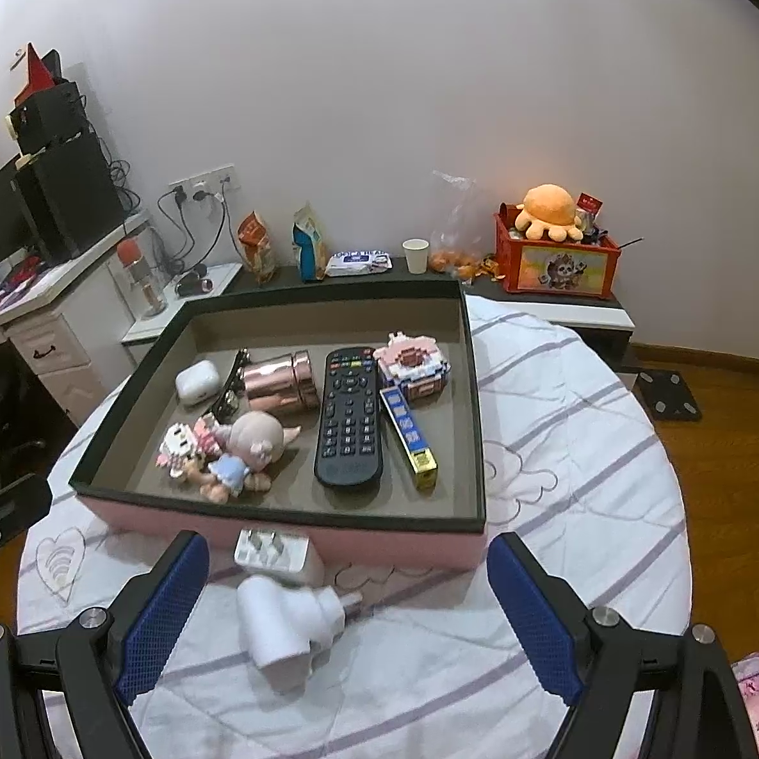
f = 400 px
the rose-gold cylinder seen at 280,384 range from camera - 289 millimeters
the doll seen at 258,439 range from camera - 260 millimeters
the remote seen at 347,459_width - 42 millimeters
